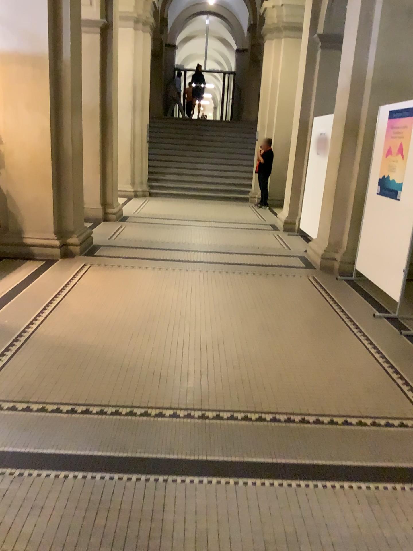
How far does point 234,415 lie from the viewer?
255 cm

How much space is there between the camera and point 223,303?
4.28 metres

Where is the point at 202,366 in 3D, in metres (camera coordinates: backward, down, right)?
(-3.09, 0.65, -0.02)

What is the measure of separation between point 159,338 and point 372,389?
1533 millimetres

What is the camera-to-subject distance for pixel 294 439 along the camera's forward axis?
7.80 ft

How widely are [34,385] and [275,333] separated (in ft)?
6.06

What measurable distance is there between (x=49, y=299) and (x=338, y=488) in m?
2.92

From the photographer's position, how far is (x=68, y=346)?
10.6 ft

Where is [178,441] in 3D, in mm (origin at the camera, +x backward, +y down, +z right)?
(-2301, 858, -136)

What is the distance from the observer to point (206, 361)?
124 inches

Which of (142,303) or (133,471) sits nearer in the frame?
(133,471)

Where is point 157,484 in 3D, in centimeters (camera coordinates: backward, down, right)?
(-200, 93, -21)

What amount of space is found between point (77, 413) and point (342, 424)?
56.6 inches

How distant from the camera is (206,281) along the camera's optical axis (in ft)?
15.9

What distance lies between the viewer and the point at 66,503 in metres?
1.87

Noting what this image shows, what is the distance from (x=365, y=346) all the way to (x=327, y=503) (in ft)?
5.85

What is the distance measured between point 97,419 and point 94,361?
0.66 metres

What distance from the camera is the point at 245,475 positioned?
6.86 ft

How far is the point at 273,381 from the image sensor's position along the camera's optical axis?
2943 millimetres
